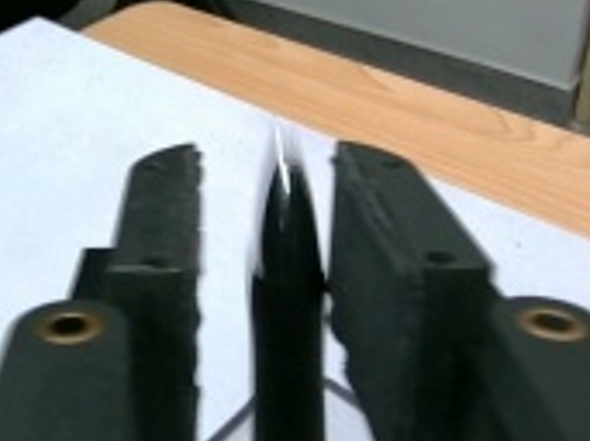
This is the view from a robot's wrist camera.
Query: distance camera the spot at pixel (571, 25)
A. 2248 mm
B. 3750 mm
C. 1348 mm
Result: C.
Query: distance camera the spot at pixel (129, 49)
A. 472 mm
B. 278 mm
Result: A.
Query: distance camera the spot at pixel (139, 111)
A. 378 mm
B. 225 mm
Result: A.
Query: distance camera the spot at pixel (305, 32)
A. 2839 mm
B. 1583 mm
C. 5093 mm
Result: B.
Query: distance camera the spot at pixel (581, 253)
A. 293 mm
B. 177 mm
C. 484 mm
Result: A.
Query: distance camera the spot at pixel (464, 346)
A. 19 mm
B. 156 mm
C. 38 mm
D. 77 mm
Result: D.
